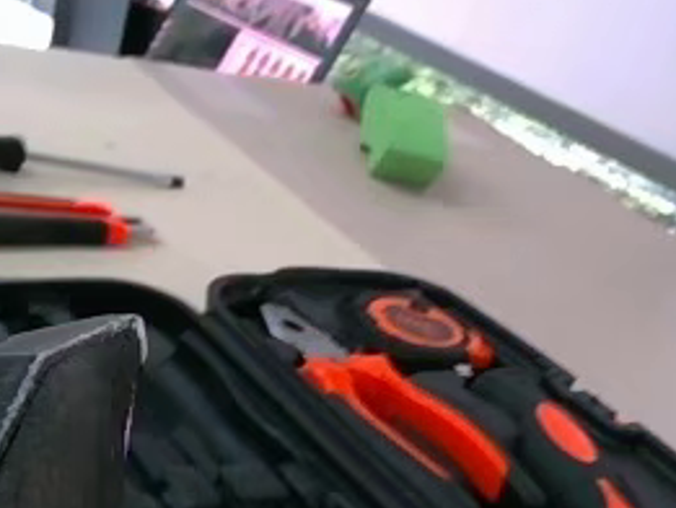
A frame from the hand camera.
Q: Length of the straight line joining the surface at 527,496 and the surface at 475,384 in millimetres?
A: 75
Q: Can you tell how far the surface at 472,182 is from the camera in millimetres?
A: 816
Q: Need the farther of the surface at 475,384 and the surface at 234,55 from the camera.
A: surface at 234,55
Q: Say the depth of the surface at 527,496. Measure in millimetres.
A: 353
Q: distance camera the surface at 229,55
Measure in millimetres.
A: 1182
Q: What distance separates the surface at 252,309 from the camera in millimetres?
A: 440
